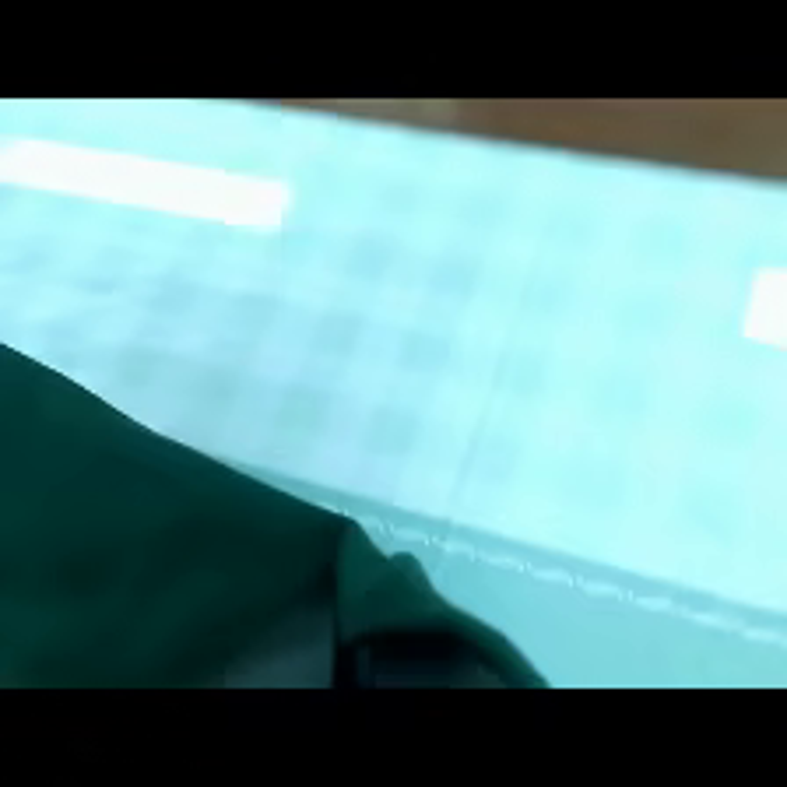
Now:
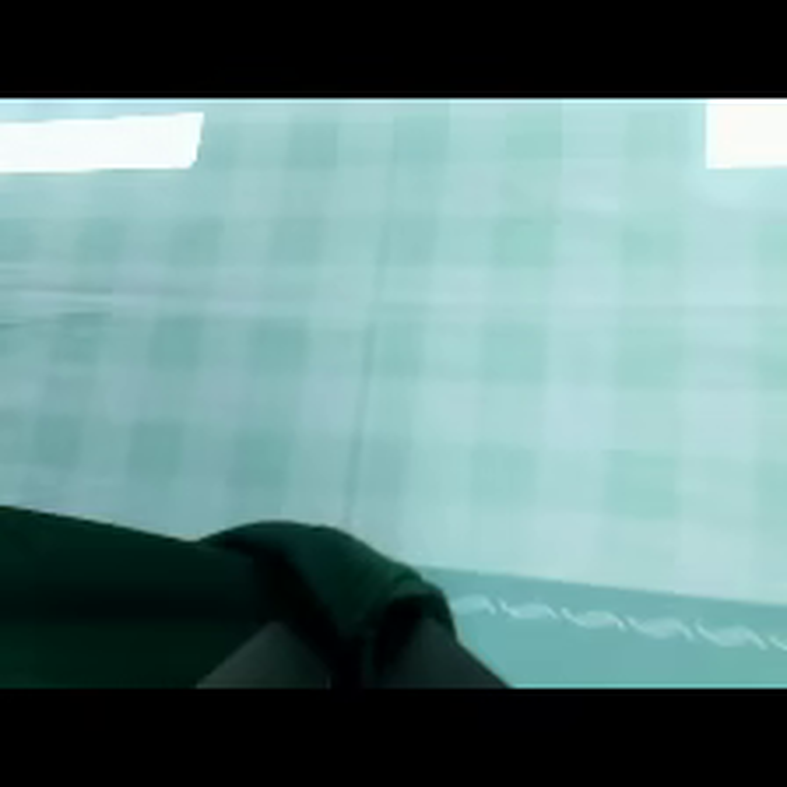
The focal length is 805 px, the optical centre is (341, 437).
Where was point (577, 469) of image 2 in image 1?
[664, 489]
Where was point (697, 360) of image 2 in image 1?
[775, 427]
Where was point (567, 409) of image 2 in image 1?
[662, 442]
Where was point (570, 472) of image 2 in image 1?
[657, 491]
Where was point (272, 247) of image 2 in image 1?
[438, 269]
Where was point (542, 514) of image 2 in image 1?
[629, 519]
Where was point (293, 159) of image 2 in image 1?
[468, 206]
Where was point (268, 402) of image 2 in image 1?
[412, 386]
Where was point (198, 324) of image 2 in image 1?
[364, 315]
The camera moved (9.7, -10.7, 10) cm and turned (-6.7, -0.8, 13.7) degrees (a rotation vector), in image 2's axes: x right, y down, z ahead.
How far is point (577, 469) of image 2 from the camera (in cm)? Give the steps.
Same point in image 1: (664, 489)
Lens distortion: small
Without the rotation = (664, 489) rotated by (6.7, 0.8, -13.7) degrees = (671, 315)
Disparity in y = 315 - 469 = -154 px
Pixels from centre = 315 - 437 = -122 px
Depth = (focal length * move down - pixels from centre * move ahead) / disparity = (805 * (-10.7) - (-122) * 10) / (-154) = (-8613.5 - (-1220)) / (-154) = -7393.5 / (-154) = 48.0 cm
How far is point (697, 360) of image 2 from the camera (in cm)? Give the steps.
Same point in image 1: (775, 427)
Lens distortion: small
Without the rotation = (775, 427) rotated by (6.7, 0.8, -13.7) degrees = (770, 226)
Disparity in y = 226 - 360 = -134 px
Pixels from centre = 226 - 437 = -211 px
Depth = (focal length * move down - pixels from centre * move ahead) / disparity = (805 * (-10.7) - (-211) * 10) / (-134) = (-8613.5 - (-2110)) / (-134) = -6503.5 / (-134) = 48.5 cm
